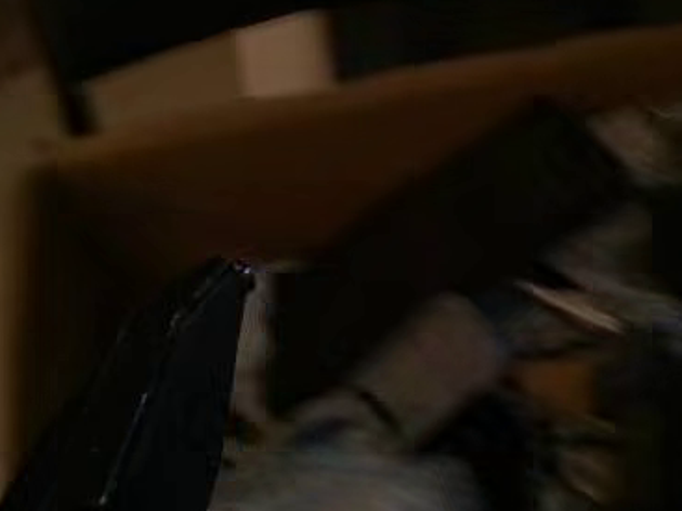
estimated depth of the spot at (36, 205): 17.0in.
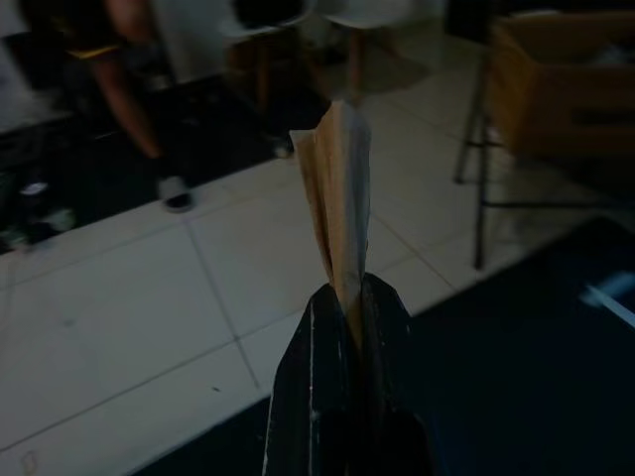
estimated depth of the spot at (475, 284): 41.3in.
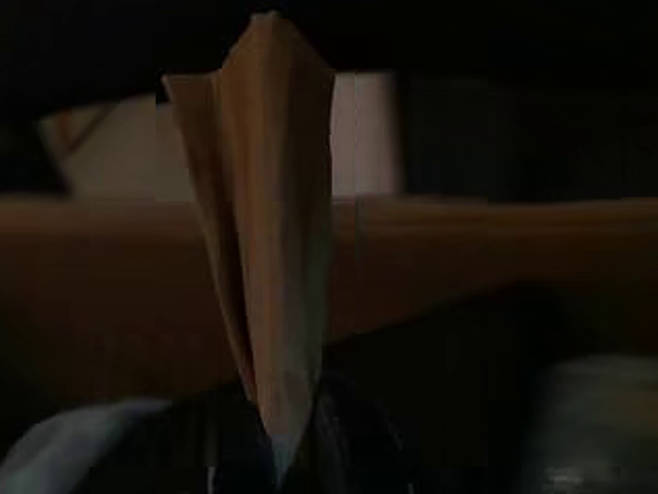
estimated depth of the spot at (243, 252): 4.3in.
